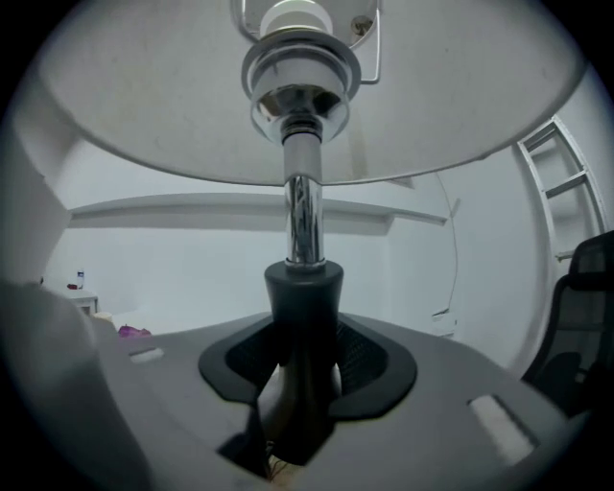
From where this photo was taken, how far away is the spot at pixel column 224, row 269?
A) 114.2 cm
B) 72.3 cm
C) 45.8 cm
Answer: B)
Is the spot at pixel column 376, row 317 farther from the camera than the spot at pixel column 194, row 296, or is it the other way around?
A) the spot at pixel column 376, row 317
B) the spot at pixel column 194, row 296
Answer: A)
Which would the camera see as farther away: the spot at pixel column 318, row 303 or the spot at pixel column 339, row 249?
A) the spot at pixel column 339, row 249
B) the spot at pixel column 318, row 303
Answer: A)
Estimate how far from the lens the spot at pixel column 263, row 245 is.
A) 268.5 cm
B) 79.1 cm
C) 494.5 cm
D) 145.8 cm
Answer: B)
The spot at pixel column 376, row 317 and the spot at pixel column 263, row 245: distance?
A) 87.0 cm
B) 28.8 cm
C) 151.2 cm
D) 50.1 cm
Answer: A)
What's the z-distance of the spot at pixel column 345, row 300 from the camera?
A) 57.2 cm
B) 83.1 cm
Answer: B)
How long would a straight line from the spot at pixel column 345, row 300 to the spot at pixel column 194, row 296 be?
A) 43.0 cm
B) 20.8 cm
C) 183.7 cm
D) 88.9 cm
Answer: D)
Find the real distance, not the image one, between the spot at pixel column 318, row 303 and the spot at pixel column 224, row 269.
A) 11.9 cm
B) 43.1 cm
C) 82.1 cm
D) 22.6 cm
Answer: C)
